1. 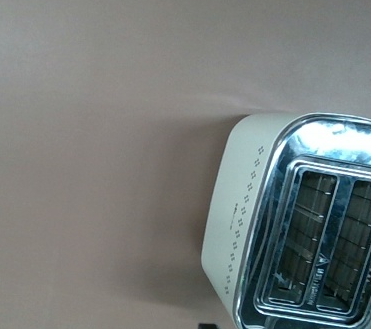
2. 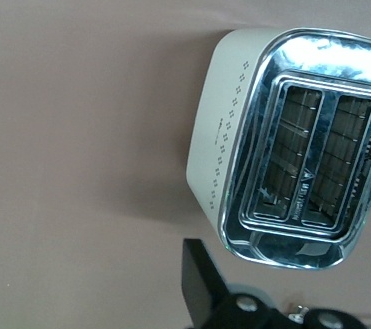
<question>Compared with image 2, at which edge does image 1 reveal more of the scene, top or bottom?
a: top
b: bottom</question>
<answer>a: top</answer>
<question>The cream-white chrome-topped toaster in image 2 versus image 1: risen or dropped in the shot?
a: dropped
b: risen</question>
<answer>b: risen</answer>
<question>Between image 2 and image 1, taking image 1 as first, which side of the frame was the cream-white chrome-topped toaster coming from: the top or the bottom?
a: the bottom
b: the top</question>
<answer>a: the bottom</answer>
